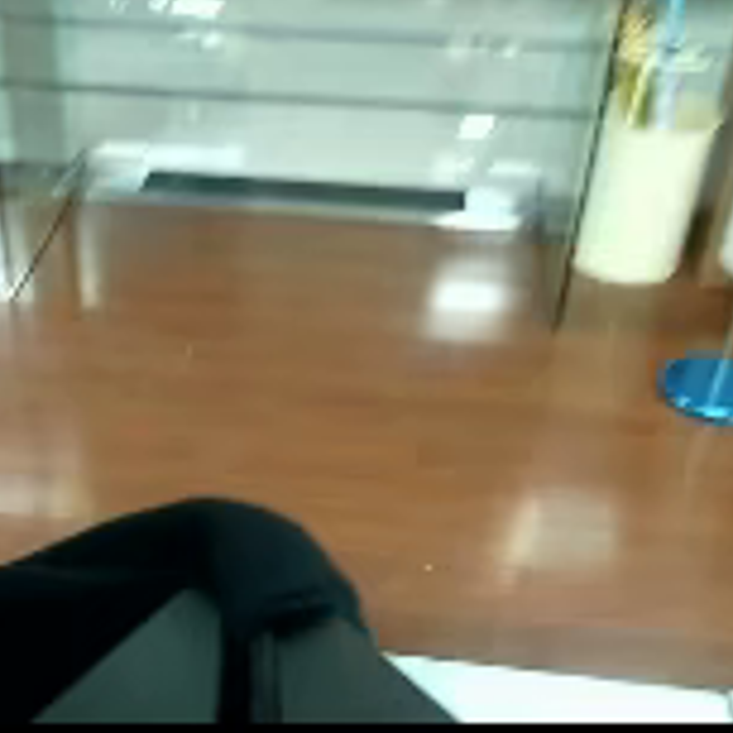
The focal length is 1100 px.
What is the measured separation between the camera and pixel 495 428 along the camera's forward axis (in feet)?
3.172

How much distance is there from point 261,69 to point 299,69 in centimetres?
4.4

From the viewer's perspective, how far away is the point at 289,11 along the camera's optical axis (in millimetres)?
1205

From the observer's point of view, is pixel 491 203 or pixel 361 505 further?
pixel 491 203

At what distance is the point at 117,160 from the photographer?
4.316ft

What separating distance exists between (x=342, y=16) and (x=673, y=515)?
642mm

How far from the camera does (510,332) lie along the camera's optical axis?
1094 mm

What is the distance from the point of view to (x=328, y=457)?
36.09 inches

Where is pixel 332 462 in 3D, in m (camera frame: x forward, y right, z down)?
(0.910, -0.028, 0.079)

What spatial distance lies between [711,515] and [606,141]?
41.0 centimetres

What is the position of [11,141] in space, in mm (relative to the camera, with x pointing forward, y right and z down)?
(1298, -429, -275)

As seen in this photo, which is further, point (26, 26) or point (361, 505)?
point (26, 26)

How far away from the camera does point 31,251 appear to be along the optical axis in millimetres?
1154

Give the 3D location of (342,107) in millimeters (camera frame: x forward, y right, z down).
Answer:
(1266, -28, -296)

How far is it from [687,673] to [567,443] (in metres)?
0.239

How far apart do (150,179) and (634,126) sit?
22.15 inches

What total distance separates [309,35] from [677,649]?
0.761m

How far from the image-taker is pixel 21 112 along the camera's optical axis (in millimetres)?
1279

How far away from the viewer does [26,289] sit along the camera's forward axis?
3.577 ft

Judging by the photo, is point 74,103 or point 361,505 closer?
point 361,505

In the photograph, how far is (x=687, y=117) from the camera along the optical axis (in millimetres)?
1133
